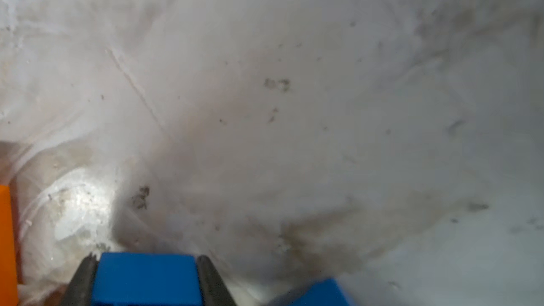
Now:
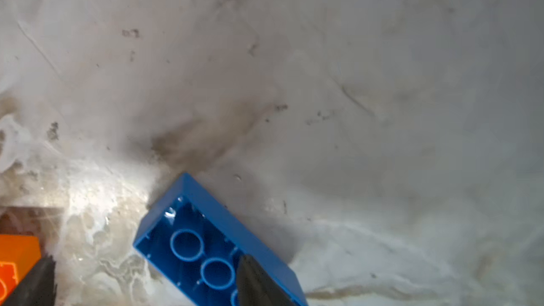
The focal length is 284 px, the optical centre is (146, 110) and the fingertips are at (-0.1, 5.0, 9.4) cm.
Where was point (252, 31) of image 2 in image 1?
[459, 103]
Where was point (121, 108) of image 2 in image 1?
[246, 180]
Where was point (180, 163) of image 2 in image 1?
[317, 260]
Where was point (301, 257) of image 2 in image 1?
out of view
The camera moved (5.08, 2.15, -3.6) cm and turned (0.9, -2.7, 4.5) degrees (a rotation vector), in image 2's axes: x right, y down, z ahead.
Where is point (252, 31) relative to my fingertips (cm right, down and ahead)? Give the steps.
Same point in image 1: (459, 103)
Lens distortion: small
Without the rotation = (459, 103) rotated by (-0.9, 2.7, -4.5) degrees = (488, 81)
Parallax in x = 488 - 252 = 236 px
Pixels from centre = 488 - 146 = 342 px
Depth = (focal length * move right - pixels from centre * move ahead) / parallax = (284 * 5.08 - 342 * (-3.6)) / 236 = (1442.72 - (-1231.2)) / 236 = 2673.92 / 236 = 11.3 cm
Right of the camera ≈ 4.2 cm
Down from the camera ≈ -2.9 cm
From the fingertips = (right, down, depth) - fingertips = (4.2, -2.9, 11.3) - (-0.1, 5.0, 9.4) = (4.3, -7.9, 1.9) cm
Would the fingertips close on that exact spot? no
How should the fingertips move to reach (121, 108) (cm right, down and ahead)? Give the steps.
Same point in image 1: (246, 180)
Lens distortion: small
Without the rotation = (246, 180) rotated by (-0.9, 2.7, -4.5) degrees = (267, 177)
Parallax in x = 267 - 121 = 146 px
Pixels from centre = 267 - 146 = 121 px
Depth = (focal length * move right - pixels from centre * move ahead) / parallax = (284 * 5.08 - 121 * (-3.6)) / 146 = (1442.72 - (-435.6)) / 146 = 1878.32 / 146 = 12.9 cm
Right of the camera = (x - centre x) * depth / focal length = (121 - 146) * 12.9 / 284 = -1.1 cm
Down from the camera = (y - centre y) * depth / focal length = (108 - 110) * 12.9 / 284 = -0.1 cm
From the fingertips = (right, down, depth) - fingertips = (-1.1, -0.1, 12.9) - (-0.1, 5.0, 9.4) = (-1.0, -5.1, 3.5) cm
Would the fingertips close on that exact spot? no
